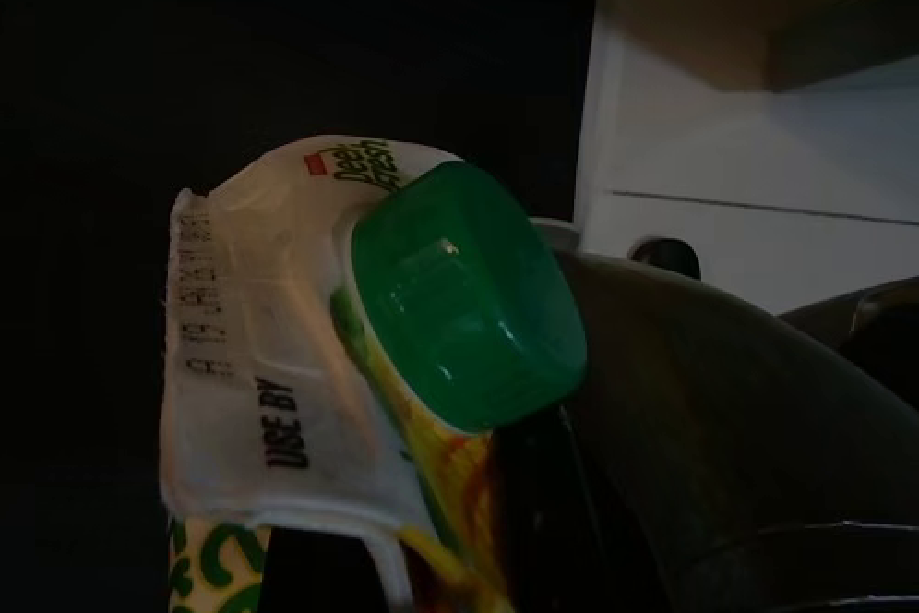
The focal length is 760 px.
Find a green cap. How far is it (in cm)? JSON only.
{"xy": [460, 298], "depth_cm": 6.7}
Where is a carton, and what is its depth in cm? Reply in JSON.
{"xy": [288, 414], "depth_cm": 6.5}
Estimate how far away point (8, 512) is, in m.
0.452
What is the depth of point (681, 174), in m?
0.600
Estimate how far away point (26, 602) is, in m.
0.456
